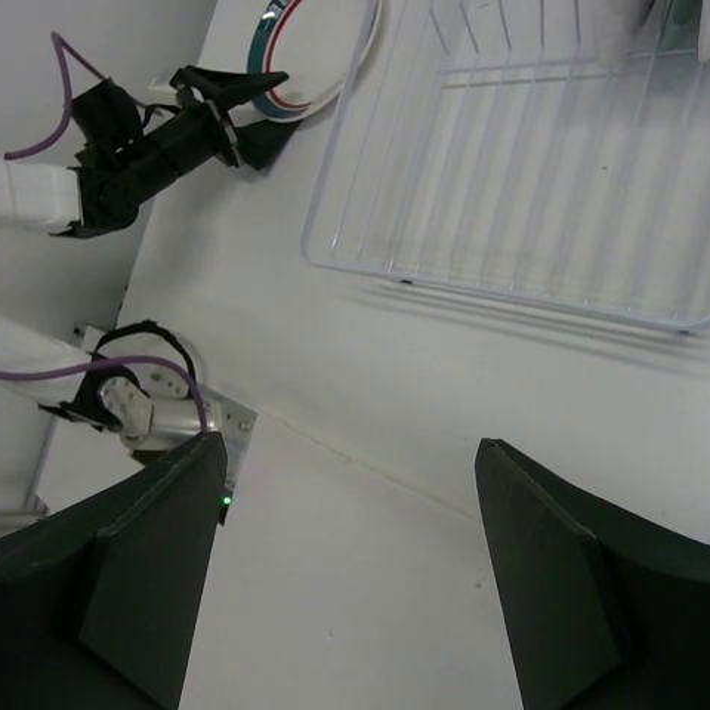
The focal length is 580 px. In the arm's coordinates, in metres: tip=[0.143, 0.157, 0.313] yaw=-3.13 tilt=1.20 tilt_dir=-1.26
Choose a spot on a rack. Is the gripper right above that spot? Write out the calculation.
Rack: at (537, 176)
Spot straight below the gripper: (637, 481)
Error right in the picture ≈ -0.046 m
Error up in the picture ≈ 0.250 m
Picture right, in the arm's axes = (cos(yaw), sin(yaw)) = (cos(-3.13), sin(-3.13)) = (-1.000, -0.012)
Picture up, in the arm's axes = (-sin(yaw), cos(yaw)) = (0.012, -1.000)
Move = error right · picture right + error up · picture up = -0.046 · (-1.000, -0.012) + 0.250 · (0.012, -1.000) = (0.049, -0.249) m
Target = tip + move = (0.143, 0.157) + (0.049, -0.249) = (0.192, -0.092) m
Distance to move = √(0.049² + (-0.249)²) = 0.254 m
Lined up (within 0.02 m)? 0.254 ≥ 0.02, so no
